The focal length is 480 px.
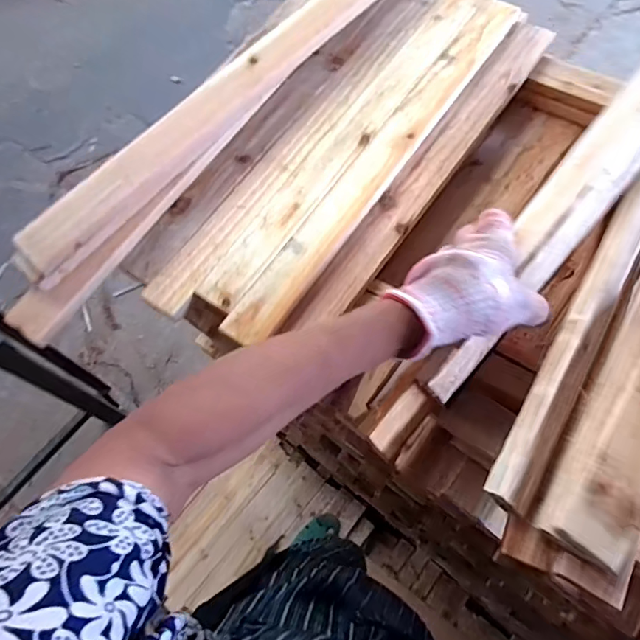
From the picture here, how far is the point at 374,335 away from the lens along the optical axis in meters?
0.332

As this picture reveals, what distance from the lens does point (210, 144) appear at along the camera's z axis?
47.8cm

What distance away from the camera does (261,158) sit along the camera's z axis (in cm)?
49.3

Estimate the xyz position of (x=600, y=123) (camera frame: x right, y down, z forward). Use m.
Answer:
(0.248, -0.174, 0.431)

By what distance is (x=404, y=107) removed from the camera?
0.506 meters

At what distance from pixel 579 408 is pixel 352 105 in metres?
0.364

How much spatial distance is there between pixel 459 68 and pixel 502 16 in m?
0.093

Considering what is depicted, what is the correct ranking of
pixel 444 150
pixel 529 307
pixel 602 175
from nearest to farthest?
pixel 529 307 → pixel 602 175 → pixel 444 150

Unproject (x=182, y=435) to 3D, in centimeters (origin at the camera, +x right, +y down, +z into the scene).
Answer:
(-8.4, 7.1, 29.5)

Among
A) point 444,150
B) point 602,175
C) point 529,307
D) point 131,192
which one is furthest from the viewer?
point 444,150

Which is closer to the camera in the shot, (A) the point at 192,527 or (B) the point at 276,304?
(B) the point at 276,304

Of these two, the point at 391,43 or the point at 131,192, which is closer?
the point at 131,192

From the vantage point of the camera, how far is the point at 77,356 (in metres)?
2.022

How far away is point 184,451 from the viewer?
0.299 metres

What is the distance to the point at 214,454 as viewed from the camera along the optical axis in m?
0.312

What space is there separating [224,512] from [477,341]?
1.044 m

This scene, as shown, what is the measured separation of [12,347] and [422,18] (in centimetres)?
91.7

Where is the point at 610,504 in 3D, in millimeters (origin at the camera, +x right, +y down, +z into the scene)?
(192, 122, 326)

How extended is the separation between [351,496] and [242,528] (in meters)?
0.287

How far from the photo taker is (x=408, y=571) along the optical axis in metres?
1.219

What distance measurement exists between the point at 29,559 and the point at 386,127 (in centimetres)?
45.9

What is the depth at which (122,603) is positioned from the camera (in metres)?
0.221

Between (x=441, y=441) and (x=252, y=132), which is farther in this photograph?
(x=252, y=132)
